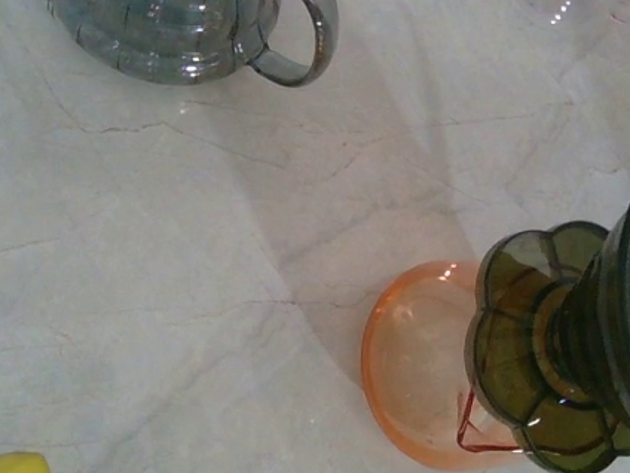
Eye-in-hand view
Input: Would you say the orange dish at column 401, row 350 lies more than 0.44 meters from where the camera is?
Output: no
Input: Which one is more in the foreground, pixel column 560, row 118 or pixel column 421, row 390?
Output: pixel column 421, row 390
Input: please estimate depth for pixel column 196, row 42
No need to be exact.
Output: 0.25 meters
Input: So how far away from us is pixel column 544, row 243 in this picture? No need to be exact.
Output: 0.22 meters
